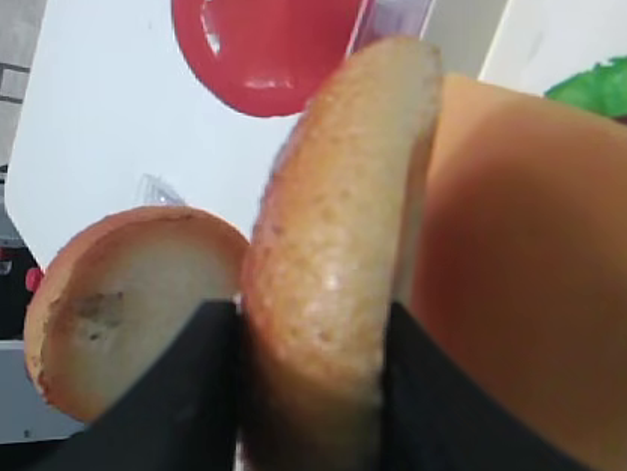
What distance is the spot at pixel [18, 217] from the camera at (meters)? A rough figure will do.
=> The spot at pixel [18, 217] sits about 0.61 m away.
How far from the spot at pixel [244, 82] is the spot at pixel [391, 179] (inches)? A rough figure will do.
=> That's roughly 6 in.
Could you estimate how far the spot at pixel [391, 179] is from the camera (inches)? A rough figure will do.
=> It's 4 in away.
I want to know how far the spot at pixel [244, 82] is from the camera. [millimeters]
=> Around 255 mm.
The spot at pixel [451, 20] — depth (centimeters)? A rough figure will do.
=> Close to 23 cm.
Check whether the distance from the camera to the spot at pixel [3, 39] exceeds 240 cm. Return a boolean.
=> True
